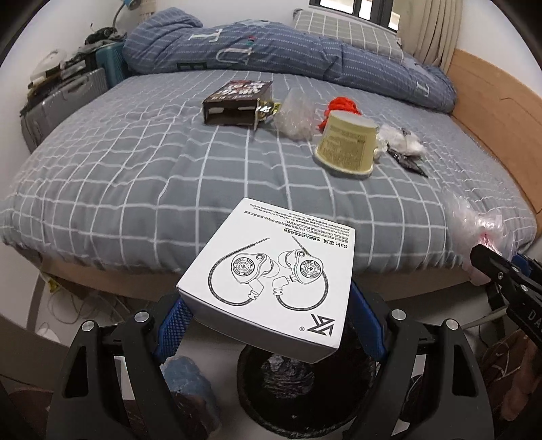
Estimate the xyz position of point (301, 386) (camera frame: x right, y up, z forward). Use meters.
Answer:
(0.092, -0.469, 0.455)

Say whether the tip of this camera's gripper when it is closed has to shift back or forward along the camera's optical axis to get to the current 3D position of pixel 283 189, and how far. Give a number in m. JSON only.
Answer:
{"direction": "forward", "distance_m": 0.089}

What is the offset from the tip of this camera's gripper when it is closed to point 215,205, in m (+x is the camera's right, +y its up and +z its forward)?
(-0.053, 0.051, 0.072)

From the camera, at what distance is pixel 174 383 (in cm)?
40.2

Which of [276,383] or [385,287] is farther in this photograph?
[276,383]

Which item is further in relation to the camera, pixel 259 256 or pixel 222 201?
pixel 222 201

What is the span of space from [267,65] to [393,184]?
0.779m

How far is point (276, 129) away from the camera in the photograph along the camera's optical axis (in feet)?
1.046

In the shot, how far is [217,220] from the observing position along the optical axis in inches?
7.86

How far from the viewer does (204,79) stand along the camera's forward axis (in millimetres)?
601

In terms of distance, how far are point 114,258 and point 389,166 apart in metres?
0.402

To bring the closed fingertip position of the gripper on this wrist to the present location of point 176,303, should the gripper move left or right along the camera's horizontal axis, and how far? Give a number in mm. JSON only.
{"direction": "left", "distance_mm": 41}

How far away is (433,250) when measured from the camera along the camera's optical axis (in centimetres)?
22.0

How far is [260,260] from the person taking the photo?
0.092 m

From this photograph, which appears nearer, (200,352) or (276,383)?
(276,383)

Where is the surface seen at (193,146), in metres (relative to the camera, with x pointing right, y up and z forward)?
(-0.099, 0.100, 0.250)

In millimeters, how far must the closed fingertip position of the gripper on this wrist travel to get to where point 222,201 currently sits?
103

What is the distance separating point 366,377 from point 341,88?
3.199ft

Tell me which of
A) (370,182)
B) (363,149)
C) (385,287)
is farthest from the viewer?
(385,287)

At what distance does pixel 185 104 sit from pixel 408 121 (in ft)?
2.232

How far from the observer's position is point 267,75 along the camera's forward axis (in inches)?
26.66

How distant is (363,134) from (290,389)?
627 millimetres

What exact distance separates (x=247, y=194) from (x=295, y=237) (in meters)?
0.119

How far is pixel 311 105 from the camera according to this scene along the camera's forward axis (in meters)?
0.345

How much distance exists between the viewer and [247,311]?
0.242ft

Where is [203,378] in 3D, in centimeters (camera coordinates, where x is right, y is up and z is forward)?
(-18.6, -44.4, 44.7)

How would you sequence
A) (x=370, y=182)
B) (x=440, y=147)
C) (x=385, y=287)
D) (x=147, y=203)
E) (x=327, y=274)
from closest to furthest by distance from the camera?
1. (x=327, y=274)
2. (x=147, y=203)
3. (x=370, y=182)
4. (x=385, y=287)
5. (x=440, y=147)
